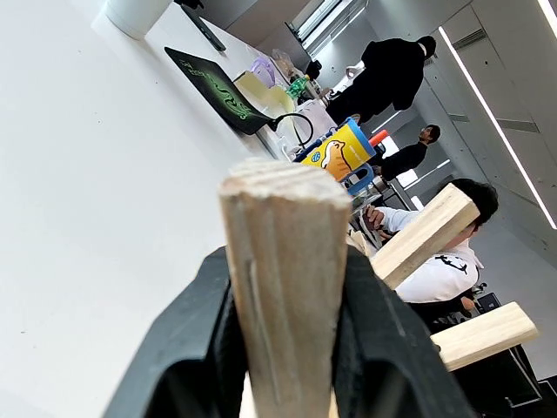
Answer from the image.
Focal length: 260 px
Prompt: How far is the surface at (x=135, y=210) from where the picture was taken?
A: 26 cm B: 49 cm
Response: A

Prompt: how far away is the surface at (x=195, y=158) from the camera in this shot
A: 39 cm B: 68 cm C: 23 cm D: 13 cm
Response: A

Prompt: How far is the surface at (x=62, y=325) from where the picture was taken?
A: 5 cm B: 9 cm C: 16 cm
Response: C

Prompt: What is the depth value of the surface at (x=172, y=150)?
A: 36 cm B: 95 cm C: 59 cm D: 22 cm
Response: A

